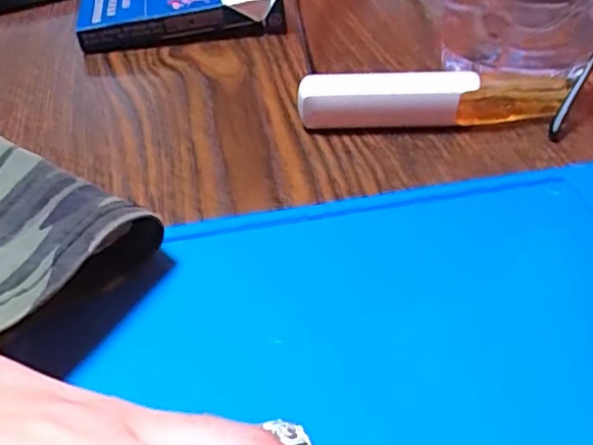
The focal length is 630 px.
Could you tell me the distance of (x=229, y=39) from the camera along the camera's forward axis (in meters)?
0.33

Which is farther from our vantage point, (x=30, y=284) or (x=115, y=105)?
(x=115, y=105)

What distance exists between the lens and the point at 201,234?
0.685 feet

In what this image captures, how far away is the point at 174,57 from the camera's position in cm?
31.5

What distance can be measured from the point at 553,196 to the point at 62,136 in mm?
194

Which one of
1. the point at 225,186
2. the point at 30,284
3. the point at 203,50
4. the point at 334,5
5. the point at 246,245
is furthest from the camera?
the point at 334,5

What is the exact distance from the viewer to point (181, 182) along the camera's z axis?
236 millimetres

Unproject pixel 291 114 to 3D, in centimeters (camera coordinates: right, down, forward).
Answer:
(-0.2, -4.5, 26.5)

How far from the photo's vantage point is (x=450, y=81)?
9.77 inches

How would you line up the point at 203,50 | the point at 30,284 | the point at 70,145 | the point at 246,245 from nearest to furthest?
the point at 30,284
the point at 246,245
the point at 70,145
the point at 203,50

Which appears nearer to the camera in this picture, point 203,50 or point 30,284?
point 30,284

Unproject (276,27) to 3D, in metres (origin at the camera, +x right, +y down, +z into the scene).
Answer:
(-0.011, -0.102, 0.330)

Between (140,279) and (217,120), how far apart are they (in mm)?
94

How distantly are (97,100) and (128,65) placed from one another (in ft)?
0.11

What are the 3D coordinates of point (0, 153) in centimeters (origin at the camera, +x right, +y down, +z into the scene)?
(-11.5, -2.7, 24.7)

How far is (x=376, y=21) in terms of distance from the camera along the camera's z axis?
13.63 inches

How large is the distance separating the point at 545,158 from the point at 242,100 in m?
0.13

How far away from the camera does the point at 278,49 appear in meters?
0.32

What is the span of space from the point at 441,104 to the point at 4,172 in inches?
6.61

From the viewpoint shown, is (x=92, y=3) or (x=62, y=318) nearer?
(x=62, y=318)

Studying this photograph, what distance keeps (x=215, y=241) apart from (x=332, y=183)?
50 mm

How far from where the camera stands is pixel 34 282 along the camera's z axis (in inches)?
6.45

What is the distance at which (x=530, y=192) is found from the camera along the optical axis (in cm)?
22.0
